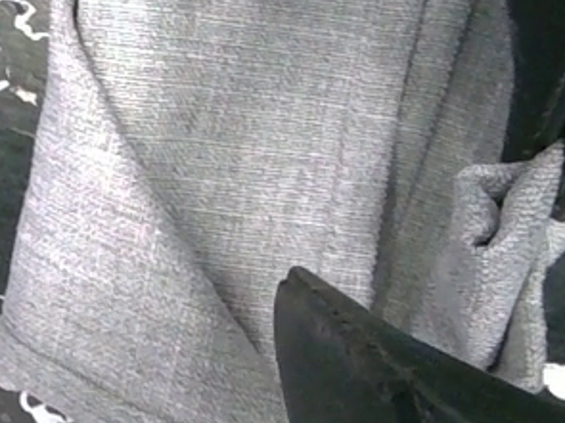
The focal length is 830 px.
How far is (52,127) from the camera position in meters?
0.16

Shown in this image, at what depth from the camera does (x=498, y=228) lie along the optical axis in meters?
0.15

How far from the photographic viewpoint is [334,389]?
0.376 ft

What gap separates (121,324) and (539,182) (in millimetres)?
77

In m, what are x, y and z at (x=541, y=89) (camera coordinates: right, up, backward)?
(0.038, 0.019, -0.136)

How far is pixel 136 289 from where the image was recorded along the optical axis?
6.23 inches

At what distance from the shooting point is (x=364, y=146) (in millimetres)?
175

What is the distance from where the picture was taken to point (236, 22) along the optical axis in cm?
16.7

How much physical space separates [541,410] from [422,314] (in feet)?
0.30

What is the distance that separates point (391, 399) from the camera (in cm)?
9.3

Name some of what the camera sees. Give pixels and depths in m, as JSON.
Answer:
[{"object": "soft light-grey woven cloth", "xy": [267, 60], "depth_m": 0.170}]

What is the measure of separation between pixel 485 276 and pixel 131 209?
0.208 feet

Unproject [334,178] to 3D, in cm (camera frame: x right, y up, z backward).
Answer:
(0.9, 0.7, -17.5)

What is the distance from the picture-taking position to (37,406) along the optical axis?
0.20m

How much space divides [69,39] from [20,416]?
94mm
